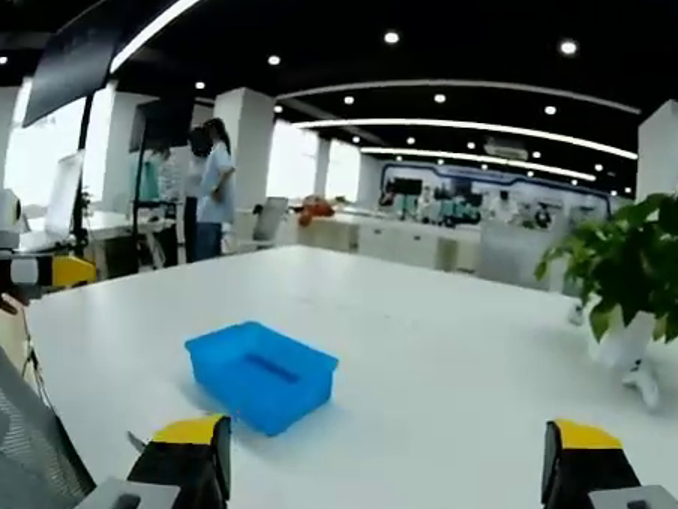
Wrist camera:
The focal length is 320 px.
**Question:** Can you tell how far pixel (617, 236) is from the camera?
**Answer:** Depth: 0.354 m.

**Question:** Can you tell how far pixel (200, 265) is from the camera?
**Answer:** Depth: 0.948 m.

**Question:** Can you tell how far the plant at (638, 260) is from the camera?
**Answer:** Depth: 0.318 m.

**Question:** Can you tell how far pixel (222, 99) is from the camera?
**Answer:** Depth: 3.916 m.

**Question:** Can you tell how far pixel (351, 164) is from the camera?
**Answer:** Depth: 5.464 m.

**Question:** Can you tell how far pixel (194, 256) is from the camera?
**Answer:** Depth: 2.277 m.

